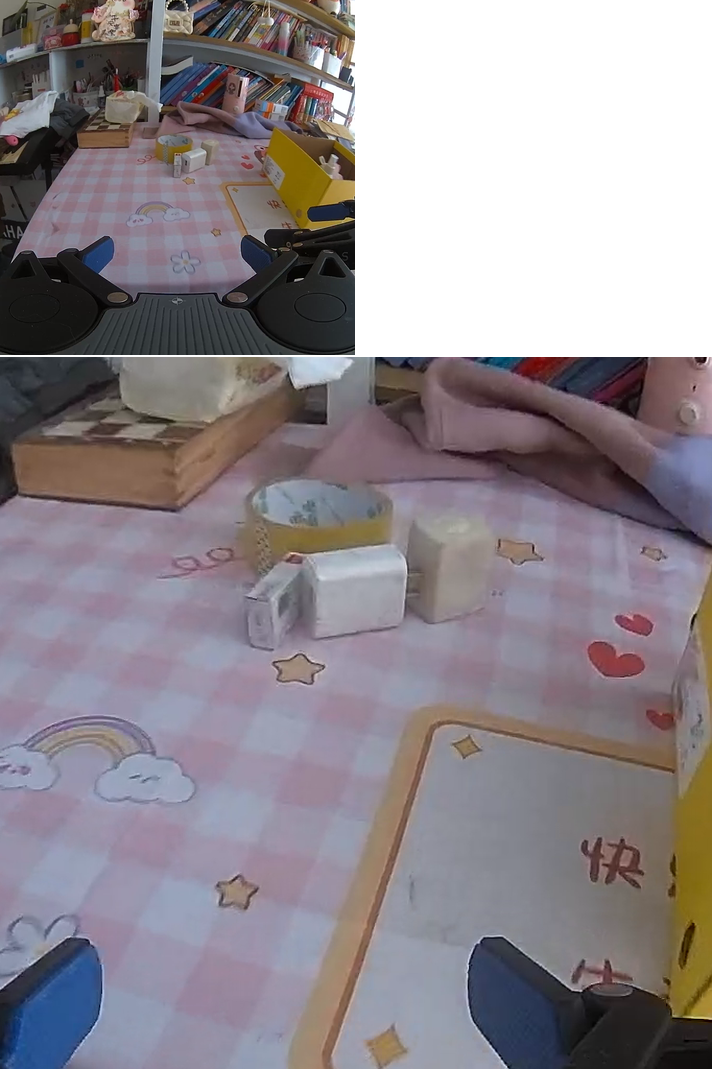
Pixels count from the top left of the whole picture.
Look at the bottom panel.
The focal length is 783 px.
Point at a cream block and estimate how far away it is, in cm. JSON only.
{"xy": [451, 565], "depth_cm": 40.6}
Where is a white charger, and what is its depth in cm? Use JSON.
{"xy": [355, 591], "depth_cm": 40.1}
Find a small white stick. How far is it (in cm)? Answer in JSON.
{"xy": [272, 612], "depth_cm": 39.8}
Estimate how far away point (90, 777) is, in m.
0.344
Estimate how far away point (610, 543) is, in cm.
51.3
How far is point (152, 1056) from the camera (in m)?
0.248
